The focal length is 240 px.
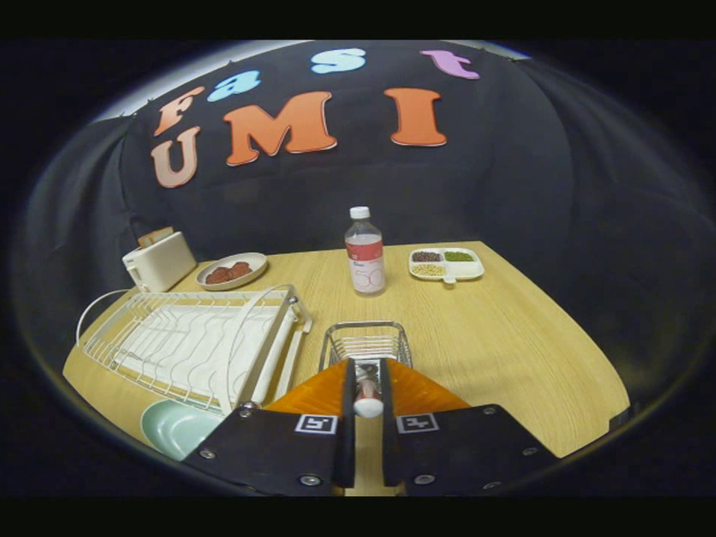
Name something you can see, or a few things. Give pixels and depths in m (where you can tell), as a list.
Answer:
- toaster [159,261]: 0.491 m
- white dish rack [197,344]: 0.337 m
- bottle [365,256]: 0.389 m
- small dish [233,270]: 0.571 m
- spoon [368,398]: 0.095 m
- pale green plate [174,426]

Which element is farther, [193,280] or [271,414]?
[193,280]

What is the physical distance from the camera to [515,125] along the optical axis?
46.9cm

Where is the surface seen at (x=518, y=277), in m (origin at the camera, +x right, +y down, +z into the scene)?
(0.338, 0.019, 0.435)

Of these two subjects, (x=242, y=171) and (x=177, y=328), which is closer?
(x=177, y=328)

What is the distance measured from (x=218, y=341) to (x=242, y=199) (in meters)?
0.489

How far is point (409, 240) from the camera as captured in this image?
0.675 metres

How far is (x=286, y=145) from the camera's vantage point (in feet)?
1.832

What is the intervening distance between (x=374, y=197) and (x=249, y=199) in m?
0.359

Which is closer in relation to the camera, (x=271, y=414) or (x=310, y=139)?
(x=271, y=414)

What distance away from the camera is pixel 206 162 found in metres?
0.581

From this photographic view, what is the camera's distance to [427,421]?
6.8 cm

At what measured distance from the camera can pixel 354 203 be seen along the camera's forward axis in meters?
0.633

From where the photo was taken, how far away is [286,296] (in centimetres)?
31.3

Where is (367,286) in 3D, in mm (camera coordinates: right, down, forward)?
(16, 36, 425)

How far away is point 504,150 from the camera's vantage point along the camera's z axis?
519 mm

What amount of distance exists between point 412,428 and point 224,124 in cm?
82.5

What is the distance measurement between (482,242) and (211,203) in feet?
2.761
